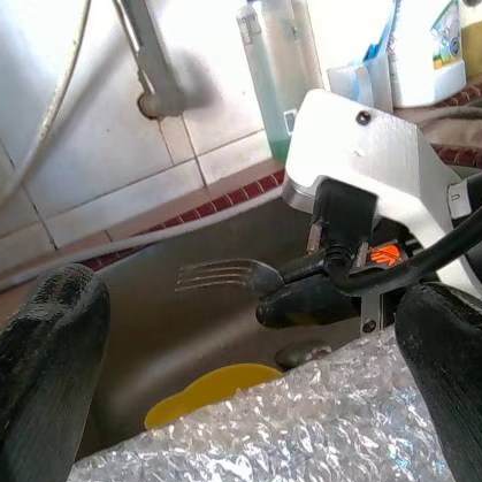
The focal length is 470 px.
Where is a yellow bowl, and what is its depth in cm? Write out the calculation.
Pixel: (219, 384)
Endpoints: (146, 415), (264, 366)
Size in pixels = √((264 − 146)² + (415 − 366)²) = 128 px
Real size ≈ 10.7 cm
Distance = focal length × real size ÷ size in pixels = 470 × 10.7 ÷ 128 = 39.3 cm
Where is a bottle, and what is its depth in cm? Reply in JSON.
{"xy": [426, 63], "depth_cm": 54.9}
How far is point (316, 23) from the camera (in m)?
0.562
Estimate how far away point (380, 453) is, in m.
0.137
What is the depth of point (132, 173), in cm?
52.8
